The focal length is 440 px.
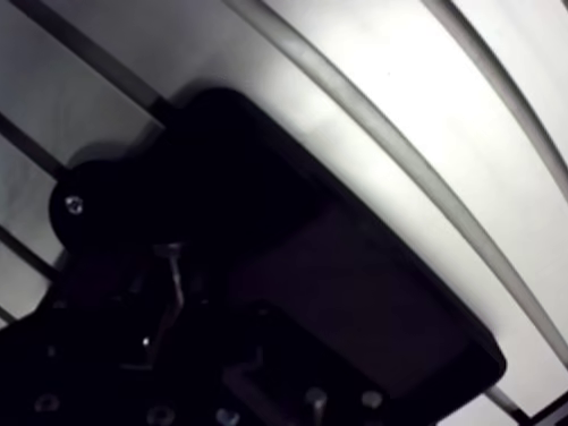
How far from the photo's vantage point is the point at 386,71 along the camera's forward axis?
0.149 meters

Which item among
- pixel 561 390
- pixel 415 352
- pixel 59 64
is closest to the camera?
pixel 59 64

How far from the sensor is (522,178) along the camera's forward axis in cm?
16.7

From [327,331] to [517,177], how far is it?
0.110 m

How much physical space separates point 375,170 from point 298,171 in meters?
0.032

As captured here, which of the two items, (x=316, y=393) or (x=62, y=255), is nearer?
(x=316, y=393)

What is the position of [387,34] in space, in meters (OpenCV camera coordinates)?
(0.037, -0.064, 0.143)

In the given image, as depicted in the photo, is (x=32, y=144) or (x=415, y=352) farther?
(x=415, y=352)

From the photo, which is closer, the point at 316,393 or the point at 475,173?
the point at 316,393

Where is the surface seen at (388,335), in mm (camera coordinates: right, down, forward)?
(50, 58, 197)

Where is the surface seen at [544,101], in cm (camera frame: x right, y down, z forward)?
(10.9, -4.7, 15.3)

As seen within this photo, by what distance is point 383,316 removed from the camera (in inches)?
7.53

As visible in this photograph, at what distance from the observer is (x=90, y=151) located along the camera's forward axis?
161 mm

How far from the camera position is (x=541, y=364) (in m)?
0.220

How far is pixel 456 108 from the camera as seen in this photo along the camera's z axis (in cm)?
15.5

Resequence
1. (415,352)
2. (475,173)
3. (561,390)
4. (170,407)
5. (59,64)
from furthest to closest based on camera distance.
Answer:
(561,390) → (415,352) → (475,173) → (59,64) → (170,407)

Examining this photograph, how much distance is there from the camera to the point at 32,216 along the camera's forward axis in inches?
6.80

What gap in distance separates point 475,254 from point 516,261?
0.024 m

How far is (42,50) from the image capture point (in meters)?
0.142

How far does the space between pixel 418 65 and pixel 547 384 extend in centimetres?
22.0

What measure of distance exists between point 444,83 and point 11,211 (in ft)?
0.630

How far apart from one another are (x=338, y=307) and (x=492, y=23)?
0.135 m

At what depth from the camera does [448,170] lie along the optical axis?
0.546 ft
